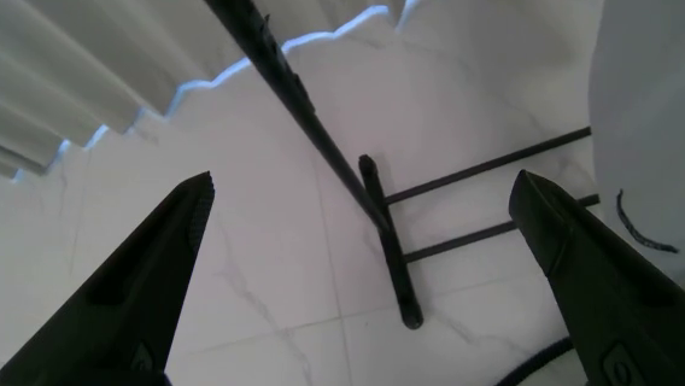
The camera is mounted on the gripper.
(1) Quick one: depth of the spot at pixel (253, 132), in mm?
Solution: 1119 mm
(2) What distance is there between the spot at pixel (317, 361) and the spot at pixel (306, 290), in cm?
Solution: 15 cm
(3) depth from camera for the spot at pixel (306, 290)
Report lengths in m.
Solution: 0.88 m
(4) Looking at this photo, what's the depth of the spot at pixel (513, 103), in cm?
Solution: 91 cm
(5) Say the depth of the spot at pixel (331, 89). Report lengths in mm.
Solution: 1093 mm
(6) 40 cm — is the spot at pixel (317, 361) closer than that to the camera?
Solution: no
